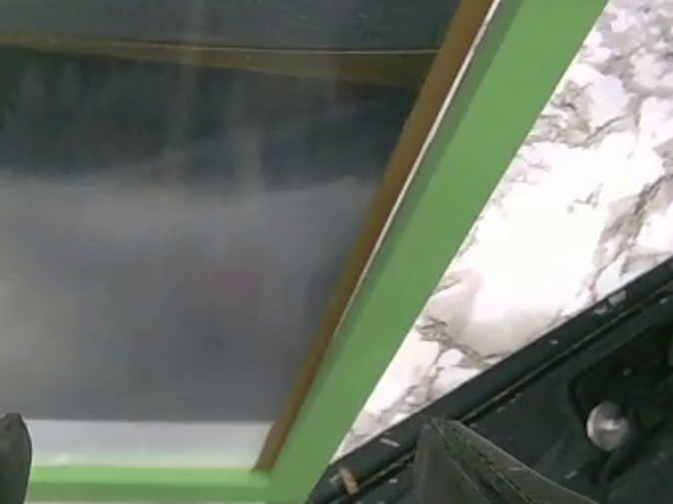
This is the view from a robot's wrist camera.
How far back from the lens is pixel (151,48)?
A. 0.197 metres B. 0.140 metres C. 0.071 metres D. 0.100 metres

A. 0.197 metres

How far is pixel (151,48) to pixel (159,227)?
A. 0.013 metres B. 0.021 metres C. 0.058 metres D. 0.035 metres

C. 0.058 metres

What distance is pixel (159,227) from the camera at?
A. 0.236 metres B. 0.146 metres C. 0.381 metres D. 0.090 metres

A. 0.236 metres

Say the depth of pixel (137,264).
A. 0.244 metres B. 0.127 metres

A. 0.244 metres

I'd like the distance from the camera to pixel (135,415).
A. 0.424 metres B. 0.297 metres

B. 0.297 metres

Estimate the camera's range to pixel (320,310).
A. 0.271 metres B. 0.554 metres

A. 0.271 metres

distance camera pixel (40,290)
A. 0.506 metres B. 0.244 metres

B. 0.244 metres

